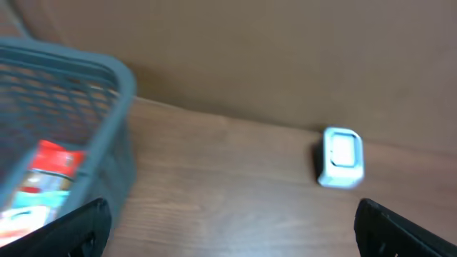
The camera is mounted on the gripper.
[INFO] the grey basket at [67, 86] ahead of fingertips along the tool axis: 28.0 centimeters.
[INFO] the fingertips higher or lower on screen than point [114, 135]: Lower.
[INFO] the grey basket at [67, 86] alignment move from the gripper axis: 25.2 centimeters left, 2.6 centimeters down.
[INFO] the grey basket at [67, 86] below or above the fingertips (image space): Above.
